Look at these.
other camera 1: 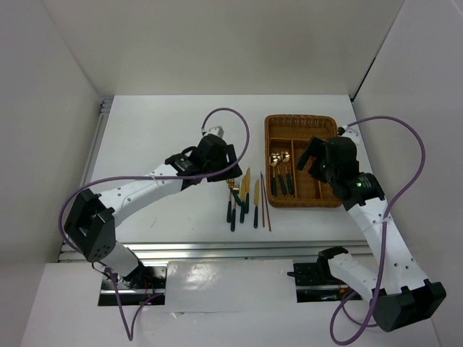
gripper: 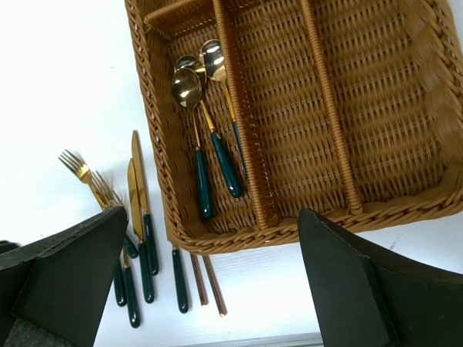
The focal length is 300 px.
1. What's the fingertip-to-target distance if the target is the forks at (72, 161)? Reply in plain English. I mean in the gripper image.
Estimated at 37.3 cm.
